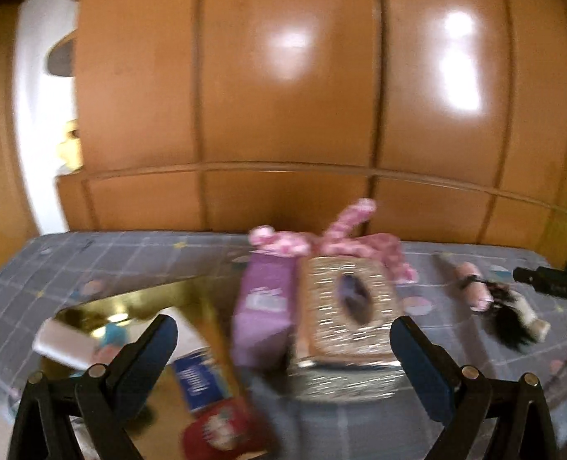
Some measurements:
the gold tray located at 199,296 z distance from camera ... 378 mm
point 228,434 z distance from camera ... 177 mm
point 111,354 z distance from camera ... 234 mm
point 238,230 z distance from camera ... 612 mm
